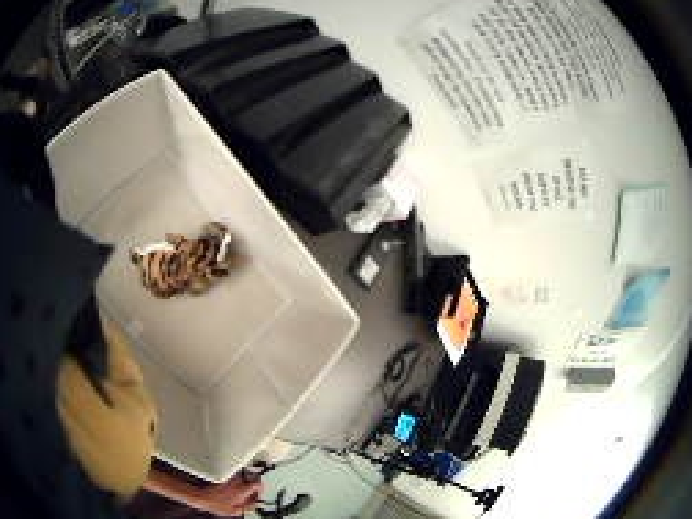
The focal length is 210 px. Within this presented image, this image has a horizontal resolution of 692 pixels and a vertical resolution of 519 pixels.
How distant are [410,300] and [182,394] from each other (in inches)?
24.58

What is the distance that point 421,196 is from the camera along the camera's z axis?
1.894ft

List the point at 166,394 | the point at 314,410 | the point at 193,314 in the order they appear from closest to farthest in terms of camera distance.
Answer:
the point at 166,394 → the point at 193,314 → the point at 314,410

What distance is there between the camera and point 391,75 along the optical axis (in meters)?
0.36

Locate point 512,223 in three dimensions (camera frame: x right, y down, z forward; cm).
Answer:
(44.7, -8.6, 46.5)

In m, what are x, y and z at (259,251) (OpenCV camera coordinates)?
(-0.134, -0.012, 0.305)

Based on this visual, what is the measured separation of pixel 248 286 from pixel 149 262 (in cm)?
17.1

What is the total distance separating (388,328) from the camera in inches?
24.75

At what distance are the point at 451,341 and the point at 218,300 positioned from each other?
29.23 inches

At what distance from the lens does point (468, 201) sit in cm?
50.3

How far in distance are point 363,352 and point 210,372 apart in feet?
1.31

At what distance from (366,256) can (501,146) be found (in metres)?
0.42

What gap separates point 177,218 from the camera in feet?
0.88

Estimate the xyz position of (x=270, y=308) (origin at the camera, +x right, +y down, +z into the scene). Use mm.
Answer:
(-139, 94, 368)

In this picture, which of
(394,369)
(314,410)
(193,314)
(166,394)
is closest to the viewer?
(166,394)

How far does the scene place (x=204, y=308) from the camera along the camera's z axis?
29.5 cm

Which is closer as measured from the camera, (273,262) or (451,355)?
(273,262)

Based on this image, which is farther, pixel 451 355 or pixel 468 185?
pixel 451 355

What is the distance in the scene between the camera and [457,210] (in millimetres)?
543

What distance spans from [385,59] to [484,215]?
0.46 metres

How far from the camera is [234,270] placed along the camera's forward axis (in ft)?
1.08

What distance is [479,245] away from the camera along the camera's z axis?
0.59m

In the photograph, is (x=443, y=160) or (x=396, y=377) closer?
(x=443, y=160)
